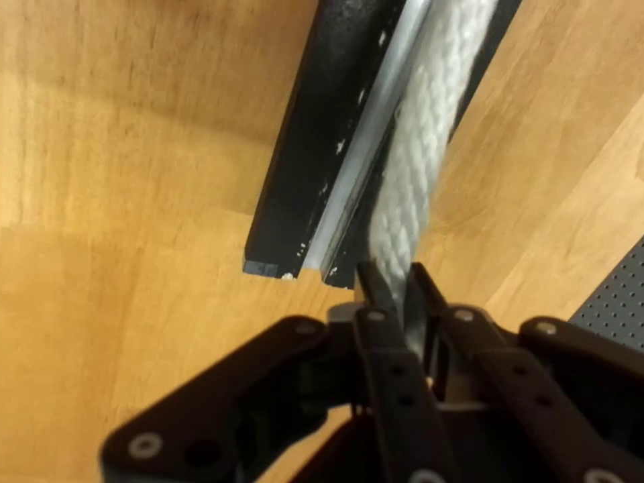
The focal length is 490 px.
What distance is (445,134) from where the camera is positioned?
15.4 centimetres

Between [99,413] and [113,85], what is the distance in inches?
9.97

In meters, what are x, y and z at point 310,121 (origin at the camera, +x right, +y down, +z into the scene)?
(-0.005, -0.048, 0.195)

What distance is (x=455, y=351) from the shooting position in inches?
4.58

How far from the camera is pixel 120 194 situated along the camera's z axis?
0.858 ft

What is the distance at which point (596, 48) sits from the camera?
25.1 cm

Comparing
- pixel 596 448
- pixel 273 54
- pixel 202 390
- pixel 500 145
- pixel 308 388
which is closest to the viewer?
pixel 596 448

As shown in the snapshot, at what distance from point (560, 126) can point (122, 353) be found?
30.6cm

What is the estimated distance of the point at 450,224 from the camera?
0.304 m

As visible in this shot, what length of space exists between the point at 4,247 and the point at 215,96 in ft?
0.495

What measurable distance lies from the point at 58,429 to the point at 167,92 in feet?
0.930

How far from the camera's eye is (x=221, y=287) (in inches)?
12.14

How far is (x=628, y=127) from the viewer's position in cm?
28.1

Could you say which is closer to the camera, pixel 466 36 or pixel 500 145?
pixel 466 36

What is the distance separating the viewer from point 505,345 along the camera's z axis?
112mm

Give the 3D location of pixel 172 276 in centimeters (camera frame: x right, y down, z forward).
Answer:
(-9.2, 2.1, 29.8)

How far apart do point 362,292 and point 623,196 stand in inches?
9.37

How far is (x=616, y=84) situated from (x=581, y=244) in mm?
107

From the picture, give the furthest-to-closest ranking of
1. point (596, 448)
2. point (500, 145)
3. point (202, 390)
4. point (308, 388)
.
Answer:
1. point (500, 145)
2. point (308, 388)
3. point (202, 390)
4. point (596, 448)

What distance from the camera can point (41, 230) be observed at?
26.8 centimetres

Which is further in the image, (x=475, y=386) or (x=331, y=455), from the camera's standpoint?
(x=475, y=386)

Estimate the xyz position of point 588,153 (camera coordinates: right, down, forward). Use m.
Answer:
(0.152, -0.050, 0.287)

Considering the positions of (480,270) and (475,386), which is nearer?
(475,386)
